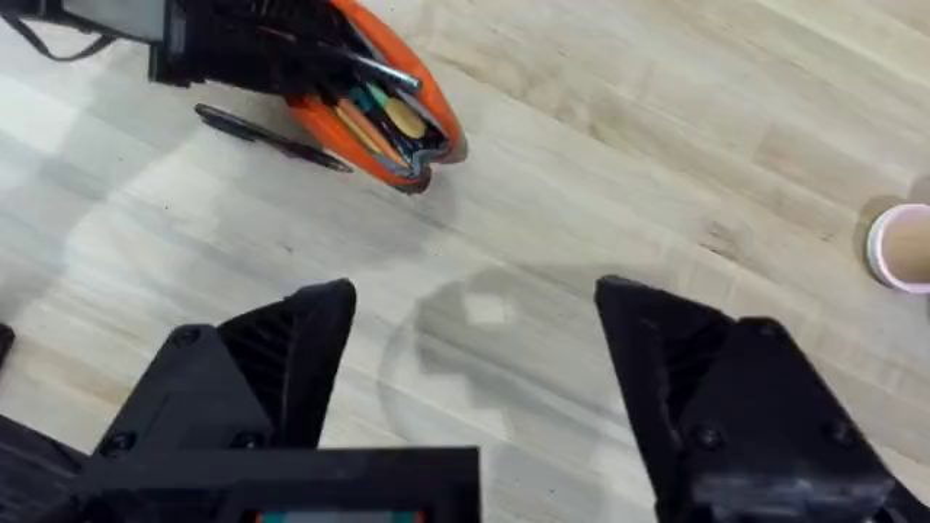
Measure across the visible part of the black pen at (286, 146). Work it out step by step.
True size ≈ 14.3 cm
Opposite edges: (195, 110), (349, 171)
Apparent size = √((349 - 195)² + (171 - 110)²) = 166 px
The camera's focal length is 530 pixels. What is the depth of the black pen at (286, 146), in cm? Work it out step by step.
Distance = focal length · true size / apparent size = 530 · 14.3 / 166 = 45.7 cm
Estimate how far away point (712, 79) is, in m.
0.489
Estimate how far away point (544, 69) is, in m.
0.484
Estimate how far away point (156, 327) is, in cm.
47.0
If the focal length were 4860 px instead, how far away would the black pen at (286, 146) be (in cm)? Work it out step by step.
Distance = focal length · true size / apparent size = 4860 · 14.3 / 166 = 418.7 cm
